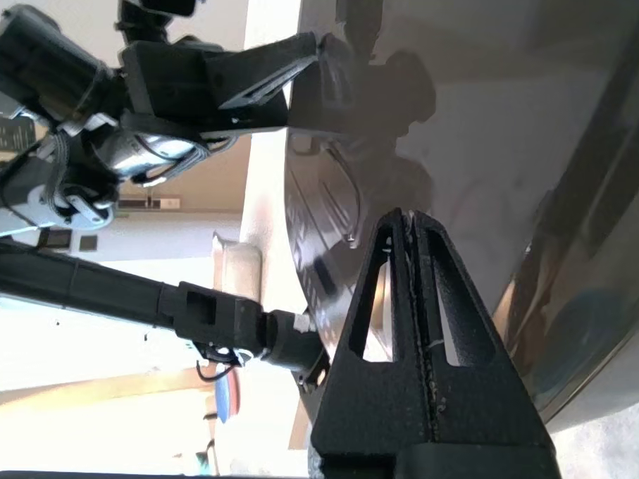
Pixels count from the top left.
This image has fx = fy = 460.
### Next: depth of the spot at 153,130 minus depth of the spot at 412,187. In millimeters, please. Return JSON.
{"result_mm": 98}

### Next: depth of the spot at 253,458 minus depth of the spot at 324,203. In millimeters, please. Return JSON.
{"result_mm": 894}

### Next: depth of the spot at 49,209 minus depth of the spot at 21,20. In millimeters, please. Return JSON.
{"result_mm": 102}

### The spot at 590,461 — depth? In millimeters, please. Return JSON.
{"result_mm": 312}

